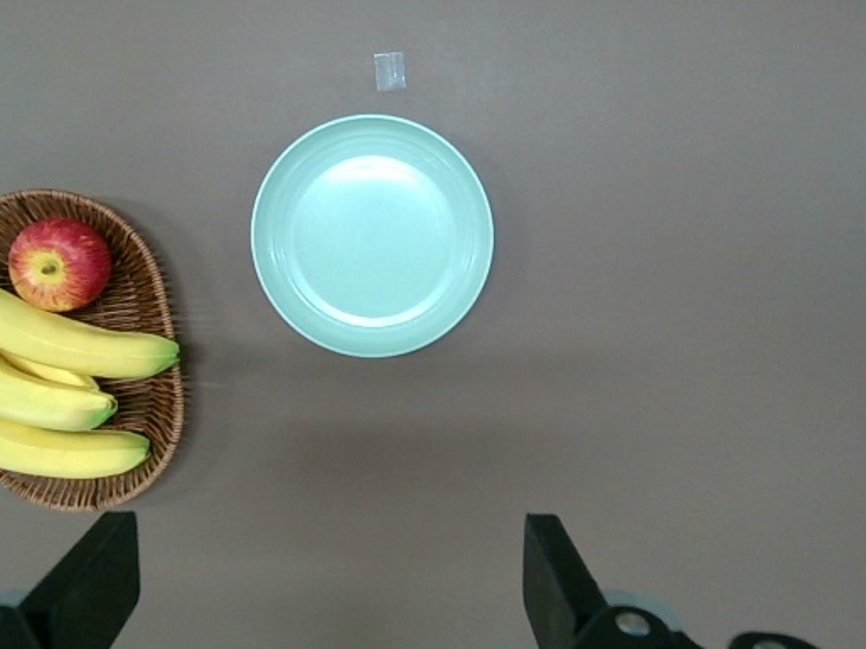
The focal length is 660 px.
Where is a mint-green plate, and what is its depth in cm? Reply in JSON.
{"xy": [371, 231], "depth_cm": 55.1}
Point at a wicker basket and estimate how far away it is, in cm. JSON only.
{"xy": [130, 302], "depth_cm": 56.9}
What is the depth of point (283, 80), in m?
0.55
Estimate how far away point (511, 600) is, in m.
0.58
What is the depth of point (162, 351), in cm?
53.3
